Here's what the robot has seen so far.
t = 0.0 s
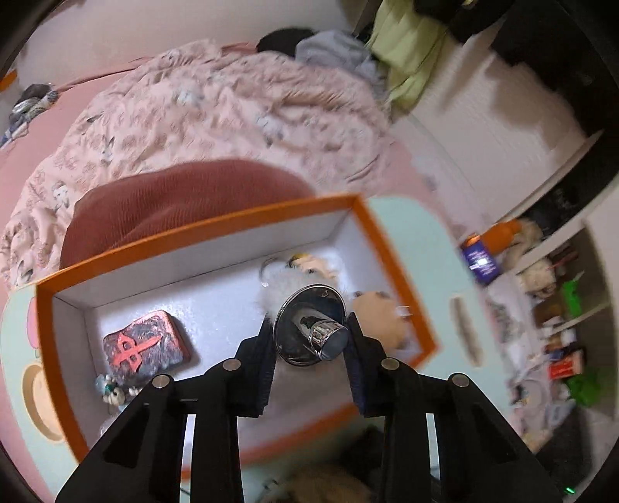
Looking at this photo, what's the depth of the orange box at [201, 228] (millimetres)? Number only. 125
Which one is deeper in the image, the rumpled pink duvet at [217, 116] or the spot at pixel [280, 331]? rumpled pink duvet at [217, 116]
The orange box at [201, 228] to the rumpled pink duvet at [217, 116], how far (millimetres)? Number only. 409
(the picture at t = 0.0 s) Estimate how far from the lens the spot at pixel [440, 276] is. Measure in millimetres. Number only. 249
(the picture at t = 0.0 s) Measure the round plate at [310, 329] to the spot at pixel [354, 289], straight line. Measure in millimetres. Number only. 107
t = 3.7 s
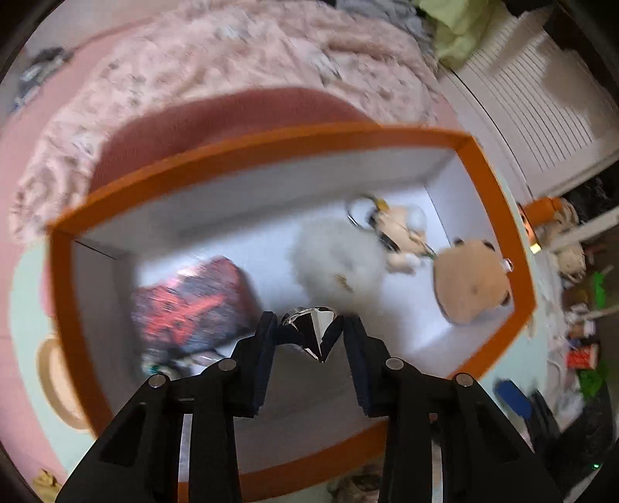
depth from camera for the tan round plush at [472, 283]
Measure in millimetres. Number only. 127
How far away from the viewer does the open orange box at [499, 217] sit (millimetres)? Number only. 121
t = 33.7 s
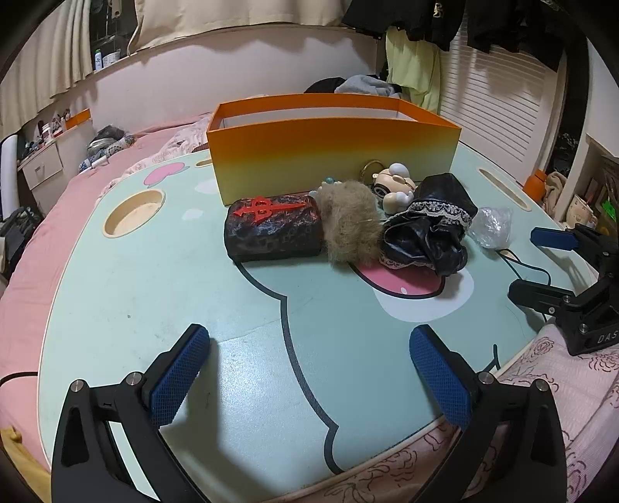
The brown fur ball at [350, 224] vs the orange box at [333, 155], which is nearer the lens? brown fur ball
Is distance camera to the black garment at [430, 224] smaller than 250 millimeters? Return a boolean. true
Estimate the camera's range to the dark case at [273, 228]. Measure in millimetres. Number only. 134
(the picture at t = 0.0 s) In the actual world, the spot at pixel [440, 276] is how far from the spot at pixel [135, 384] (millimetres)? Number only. 309
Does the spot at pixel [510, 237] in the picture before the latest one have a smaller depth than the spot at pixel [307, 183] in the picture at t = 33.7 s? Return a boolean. true
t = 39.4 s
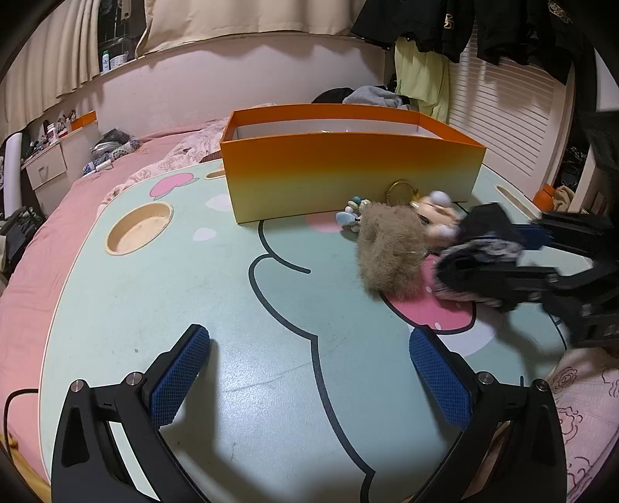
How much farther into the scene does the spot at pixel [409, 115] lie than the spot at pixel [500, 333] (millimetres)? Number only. 143
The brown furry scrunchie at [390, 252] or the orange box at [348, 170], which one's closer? brown furry scrunchie
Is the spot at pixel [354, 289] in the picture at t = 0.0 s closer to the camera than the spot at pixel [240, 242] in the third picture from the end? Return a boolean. false
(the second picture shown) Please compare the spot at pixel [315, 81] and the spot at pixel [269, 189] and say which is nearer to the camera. spot at pixel [269, 189]
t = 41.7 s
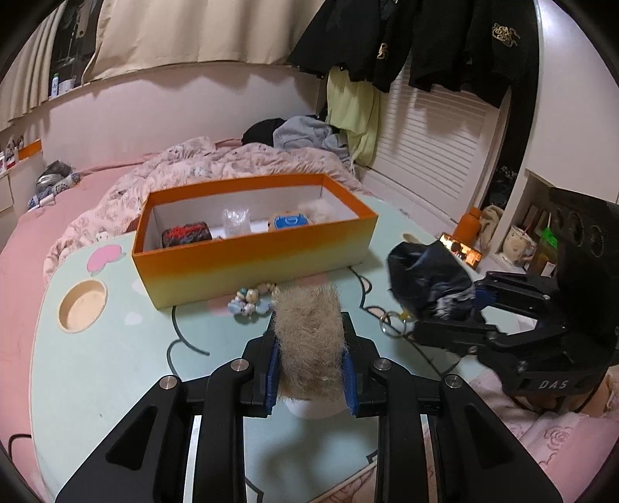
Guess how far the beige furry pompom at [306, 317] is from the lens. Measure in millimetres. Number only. 96
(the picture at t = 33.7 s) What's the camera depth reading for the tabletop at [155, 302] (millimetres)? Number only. 126
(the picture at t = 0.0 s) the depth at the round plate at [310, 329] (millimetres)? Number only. 104
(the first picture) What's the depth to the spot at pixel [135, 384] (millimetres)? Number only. 108
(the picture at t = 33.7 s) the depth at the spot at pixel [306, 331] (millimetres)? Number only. 117
